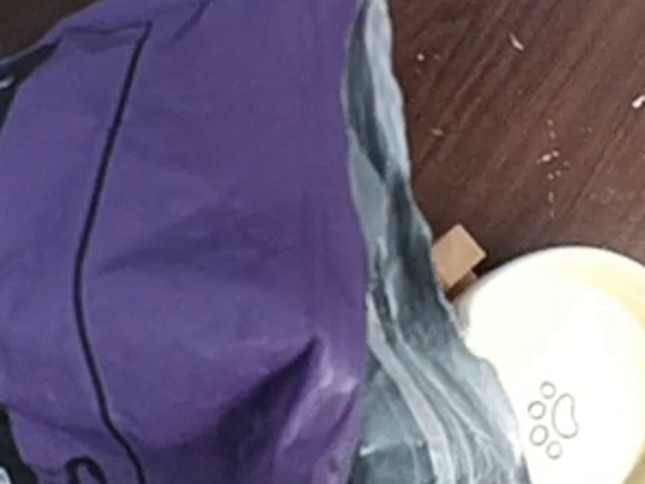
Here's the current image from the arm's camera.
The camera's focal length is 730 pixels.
**Question:** I'd like the distance from the camera to point (234, 310). Measure in millimetres. Leave out the unit.
**Answer:** 88

**Question:** Is point (633, 107) nearer the camera than point (262, 354), or is it the reverse?
**Answer:** point (262, 354)

**Question:** How far away does point (105, 347) sit from the point where this was shot in millimetres? Leave out the unit.
**Answer:** 92

